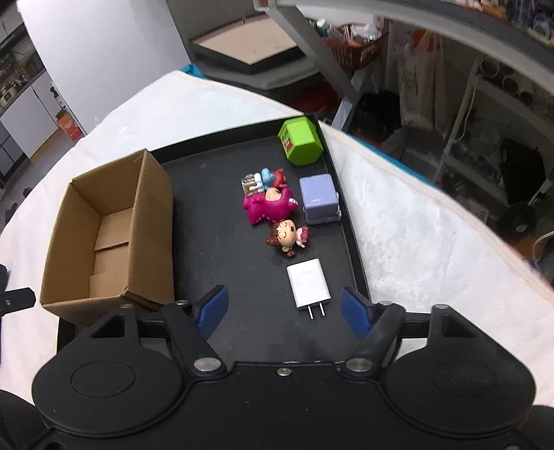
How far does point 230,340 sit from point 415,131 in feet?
2.790

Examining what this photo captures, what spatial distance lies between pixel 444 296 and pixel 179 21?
98.3 cm

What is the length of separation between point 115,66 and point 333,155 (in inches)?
61.08

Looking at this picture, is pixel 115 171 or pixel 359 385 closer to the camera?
pixel 359 385

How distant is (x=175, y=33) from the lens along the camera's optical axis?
3.922 ft

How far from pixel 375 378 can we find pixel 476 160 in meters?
0.694

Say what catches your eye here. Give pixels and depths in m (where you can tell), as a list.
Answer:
- magenta plastic monster toy [268,206]: 0.291 m
- green hexagonal tin [300,140]: 0.314 m
- white flat wall charger [308,282]: 0.250 m
- lilac cube-shaped plug adapter [319,199]: 0.268 m
- tiny clear jar [249,185]
- shallow black rectangular tray [222,242]: 0.306 m

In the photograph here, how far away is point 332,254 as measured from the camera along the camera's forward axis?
279 mm

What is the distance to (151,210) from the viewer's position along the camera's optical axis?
0.254 m

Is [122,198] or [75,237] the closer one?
[75,237]

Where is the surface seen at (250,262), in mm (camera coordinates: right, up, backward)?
(-38, -40, -288)

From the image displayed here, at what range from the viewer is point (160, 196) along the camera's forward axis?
28.0 centimetres

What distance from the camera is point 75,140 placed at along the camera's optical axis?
1.547 meters

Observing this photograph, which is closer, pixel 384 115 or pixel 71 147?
pixel 384 115

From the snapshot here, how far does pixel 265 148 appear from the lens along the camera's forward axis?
37.5 centimetres

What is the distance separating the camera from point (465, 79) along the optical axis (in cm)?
41.4

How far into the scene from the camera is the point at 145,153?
268mm

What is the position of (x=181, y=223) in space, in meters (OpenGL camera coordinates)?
(-0.138, 0.005, -0.330)
